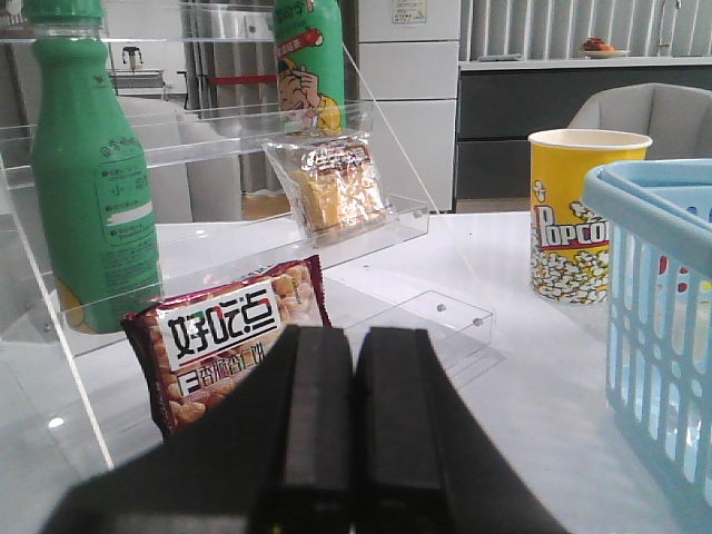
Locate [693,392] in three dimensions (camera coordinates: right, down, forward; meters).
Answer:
(0.186, 0.083, 0.304)

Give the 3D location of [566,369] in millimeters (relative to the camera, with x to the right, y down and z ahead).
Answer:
(185, 113, 485)

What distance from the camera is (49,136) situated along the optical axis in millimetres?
322

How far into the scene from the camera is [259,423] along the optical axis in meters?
0.08

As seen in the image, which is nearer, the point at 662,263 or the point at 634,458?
the point at 662,263

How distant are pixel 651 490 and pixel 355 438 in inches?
14.00

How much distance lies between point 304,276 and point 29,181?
20.0 centimetres

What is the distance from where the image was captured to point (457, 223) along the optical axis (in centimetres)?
89.9

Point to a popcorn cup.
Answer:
[580, 211]

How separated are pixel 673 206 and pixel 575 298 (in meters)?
0.33

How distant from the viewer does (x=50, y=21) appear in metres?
0.30

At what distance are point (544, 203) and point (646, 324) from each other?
0.837 feet

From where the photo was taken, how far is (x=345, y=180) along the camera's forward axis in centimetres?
49.3

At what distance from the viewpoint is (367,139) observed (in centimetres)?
52.6

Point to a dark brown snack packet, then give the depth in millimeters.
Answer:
(228, 334), 350 millimeters

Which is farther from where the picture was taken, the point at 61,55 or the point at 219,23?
the point at 219,23

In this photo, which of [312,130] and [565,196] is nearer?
[312,130]

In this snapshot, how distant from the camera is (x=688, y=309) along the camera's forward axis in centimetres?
29.3

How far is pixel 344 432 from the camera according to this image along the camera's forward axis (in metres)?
0.08
